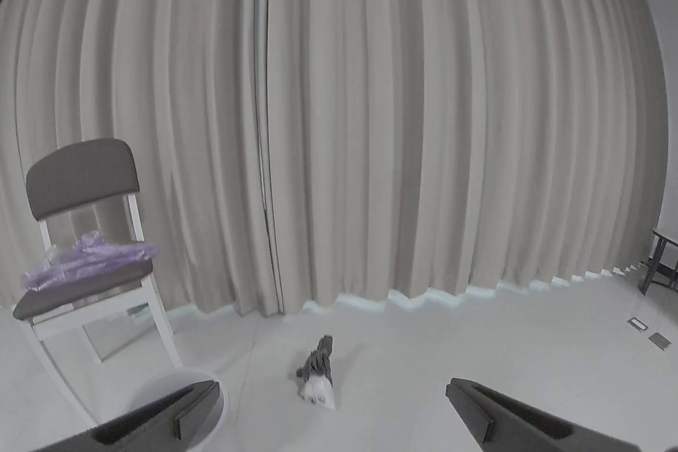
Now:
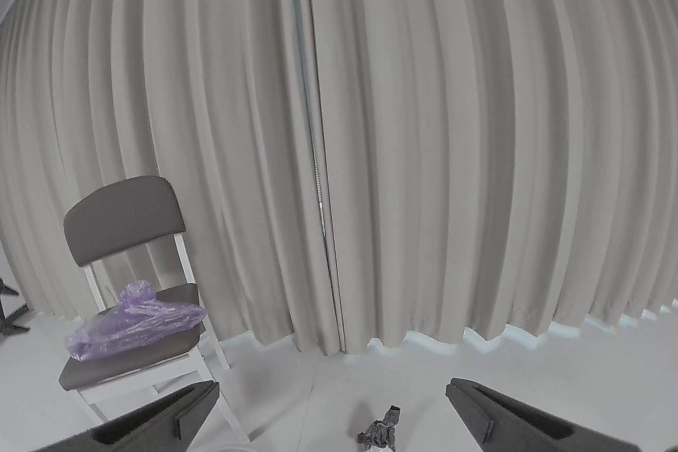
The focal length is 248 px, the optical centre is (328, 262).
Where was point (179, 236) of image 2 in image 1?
[132, 196]
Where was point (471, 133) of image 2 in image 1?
[387, 117]
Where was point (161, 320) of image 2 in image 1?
[118, 253]
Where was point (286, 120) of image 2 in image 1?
[237, 101]
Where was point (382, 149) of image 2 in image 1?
[315, 128]
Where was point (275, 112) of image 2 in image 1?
[228, 94]
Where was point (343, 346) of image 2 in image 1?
[281, 307]
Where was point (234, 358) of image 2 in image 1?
[178, 326]
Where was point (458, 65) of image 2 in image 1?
[380, 64]
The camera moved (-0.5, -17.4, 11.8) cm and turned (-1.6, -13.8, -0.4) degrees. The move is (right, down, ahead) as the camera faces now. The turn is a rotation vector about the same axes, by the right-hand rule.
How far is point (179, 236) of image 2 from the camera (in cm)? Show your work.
Same point in image 1: (132, 196)
Lens distortion: too large to triangulate
Depth by eye ~ 74.2 cm
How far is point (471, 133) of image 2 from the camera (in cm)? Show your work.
Same point in image 1: (387, 117)
Lens distortion: too large to triangulate
Depth by eye ~ 59.6 cm
